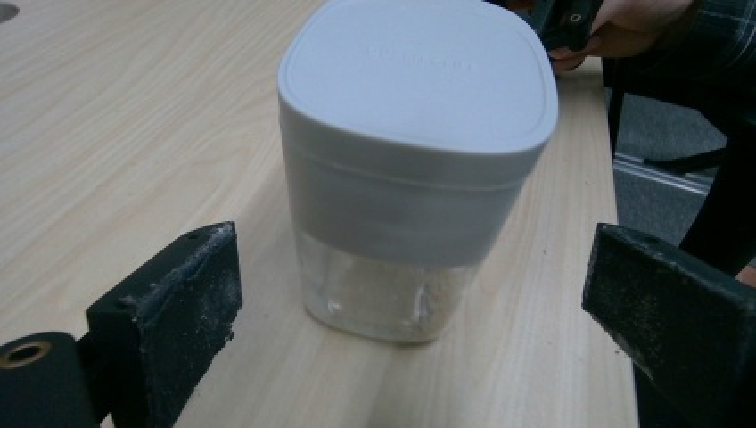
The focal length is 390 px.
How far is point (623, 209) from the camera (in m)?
1.088
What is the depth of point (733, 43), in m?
0.256
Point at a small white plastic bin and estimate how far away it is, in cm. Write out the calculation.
Position in the image: (410, 207)
Edge pixels: (287, 171), (528, 171)
Apparent size = 528 - 287 = 241 px
Physical size ≈ 6.6 cm
Depth = focal length · physical size / apparent size = 390 · 6.6 / 241 = 10.7 cm
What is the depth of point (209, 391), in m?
0.153
